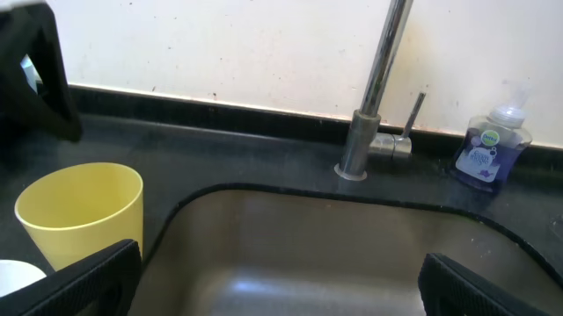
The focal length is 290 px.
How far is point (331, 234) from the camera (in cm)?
39.8
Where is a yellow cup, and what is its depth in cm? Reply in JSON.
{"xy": [79, 207], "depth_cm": 23.0}
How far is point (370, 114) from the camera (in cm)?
36.5
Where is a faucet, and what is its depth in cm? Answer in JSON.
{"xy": [366, 141], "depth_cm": 37.4}
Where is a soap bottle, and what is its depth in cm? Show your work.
Location: (497, 140)
Opposite edges: (467, 182), (525, 93)
Apparent span = √((525 − 467)² + (182 − 93)²) = 106 px
True span ≈ 14.4 cm
Distance from the camera = focal length × true span ÷ apparent span = 290 × 14.4 ÷ 106 = 39.4 cm
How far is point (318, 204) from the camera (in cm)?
37.5
